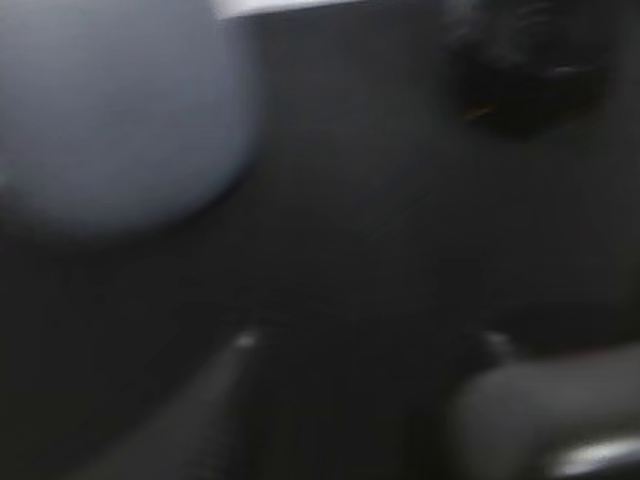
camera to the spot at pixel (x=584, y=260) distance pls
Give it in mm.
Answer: approximately 179 mm
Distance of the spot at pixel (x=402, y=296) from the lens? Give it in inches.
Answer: approximately 6.9 in
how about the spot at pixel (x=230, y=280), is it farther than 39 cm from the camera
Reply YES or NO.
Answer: NO
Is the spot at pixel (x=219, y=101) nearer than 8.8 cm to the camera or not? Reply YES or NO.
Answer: NO
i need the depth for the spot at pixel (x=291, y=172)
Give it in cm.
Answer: approximately 22.5 cm
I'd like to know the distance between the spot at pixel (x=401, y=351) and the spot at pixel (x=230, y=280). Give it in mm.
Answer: approximately 54 mm
